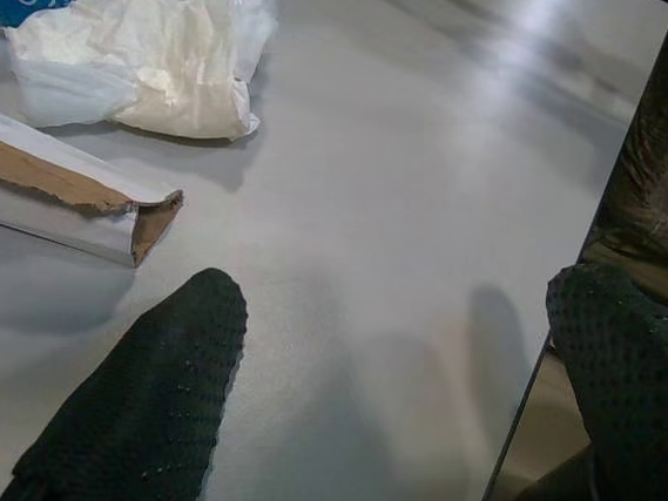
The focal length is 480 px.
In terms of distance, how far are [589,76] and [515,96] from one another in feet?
0.230

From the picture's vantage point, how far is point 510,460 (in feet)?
0.336

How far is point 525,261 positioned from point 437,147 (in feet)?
0.182

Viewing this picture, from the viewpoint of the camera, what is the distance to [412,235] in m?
0.141

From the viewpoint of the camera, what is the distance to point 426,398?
4.21 inches

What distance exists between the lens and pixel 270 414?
0.096 m

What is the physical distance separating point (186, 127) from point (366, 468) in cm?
10.3

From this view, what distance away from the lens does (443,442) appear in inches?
3.96

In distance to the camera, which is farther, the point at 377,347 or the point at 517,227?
the point at 517,227

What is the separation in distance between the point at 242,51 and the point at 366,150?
0.050 metres

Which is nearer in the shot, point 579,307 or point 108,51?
point 579,307

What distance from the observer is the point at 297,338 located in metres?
0.109

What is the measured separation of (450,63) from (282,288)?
0.160 meters

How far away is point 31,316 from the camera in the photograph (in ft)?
0.324

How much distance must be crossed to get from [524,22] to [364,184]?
205 millimetres

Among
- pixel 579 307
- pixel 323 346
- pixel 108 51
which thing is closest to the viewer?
pixel 579 307

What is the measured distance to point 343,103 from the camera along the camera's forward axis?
0.179 m

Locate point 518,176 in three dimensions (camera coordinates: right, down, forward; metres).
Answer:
(0.069, -0.028, 0.175)

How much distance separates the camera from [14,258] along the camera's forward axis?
0.349ft

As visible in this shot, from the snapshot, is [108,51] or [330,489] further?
[108,51]

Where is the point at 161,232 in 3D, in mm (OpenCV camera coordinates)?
(-42, -4, 119)

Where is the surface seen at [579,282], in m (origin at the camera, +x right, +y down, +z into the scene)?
(0.045, 0.006, 0.086)

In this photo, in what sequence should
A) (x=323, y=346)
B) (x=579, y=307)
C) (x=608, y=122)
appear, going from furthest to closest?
(x=608, y=122) > (x=323, y=346) > (x=579, y=307)
